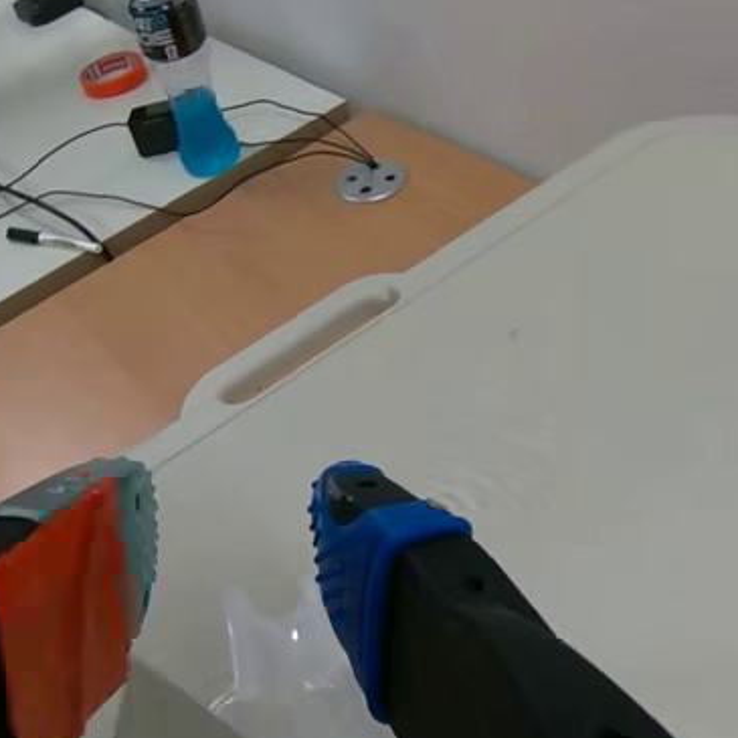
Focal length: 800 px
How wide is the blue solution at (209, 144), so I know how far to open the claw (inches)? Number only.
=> 2.2
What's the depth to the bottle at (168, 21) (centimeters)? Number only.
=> 76.3
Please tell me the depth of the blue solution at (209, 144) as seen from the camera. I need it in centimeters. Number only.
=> 87.6
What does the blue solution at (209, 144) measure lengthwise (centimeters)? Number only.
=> 9.1
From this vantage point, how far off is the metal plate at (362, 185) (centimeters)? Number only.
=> 83.2
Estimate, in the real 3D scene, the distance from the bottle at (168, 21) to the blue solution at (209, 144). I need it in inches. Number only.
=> 5.4
